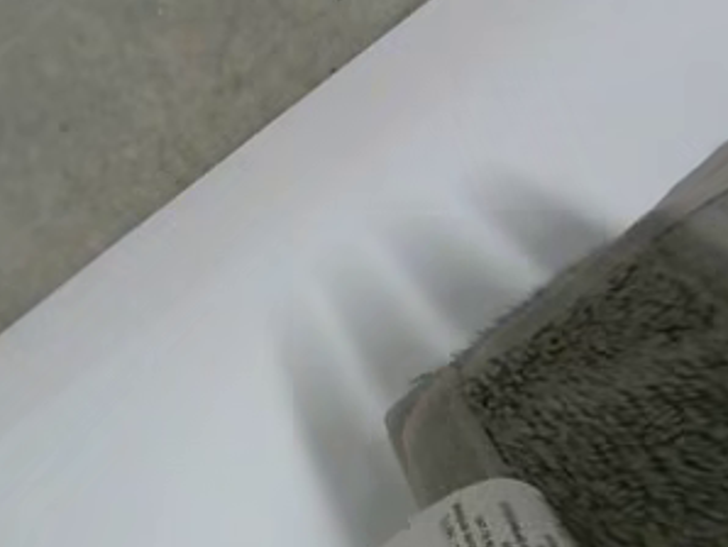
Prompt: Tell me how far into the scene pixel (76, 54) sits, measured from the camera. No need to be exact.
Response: 0.52 metres or so.

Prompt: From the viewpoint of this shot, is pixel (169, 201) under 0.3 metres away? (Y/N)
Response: N

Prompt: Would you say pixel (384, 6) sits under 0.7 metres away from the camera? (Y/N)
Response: Y

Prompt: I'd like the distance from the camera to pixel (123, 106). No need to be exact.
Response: Depth: 0.52 metres.

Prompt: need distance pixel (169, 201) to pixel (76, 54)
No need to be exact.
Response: About 0.09 metres.

